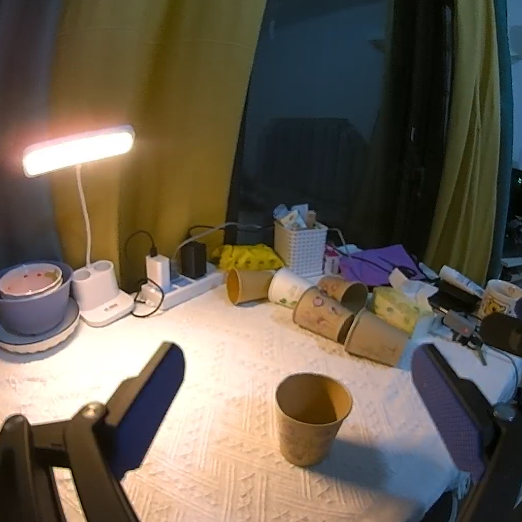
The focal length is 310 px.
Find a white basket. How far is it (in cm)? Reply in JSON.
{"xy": [301, 248], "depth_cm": 70.5}
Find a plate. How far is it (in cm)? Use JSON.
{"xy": [33, 344], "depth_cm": 32.5}
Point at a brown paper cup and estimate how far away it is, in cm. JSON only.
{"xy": [313, 404], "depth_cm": 30.5}
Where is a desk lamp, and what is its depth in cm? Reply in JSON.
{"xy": [101, 300], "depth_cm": 47.8}
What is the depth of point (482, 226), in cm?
114.0
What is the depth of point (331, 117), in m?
0.997
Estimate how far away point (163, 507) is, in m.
0.200
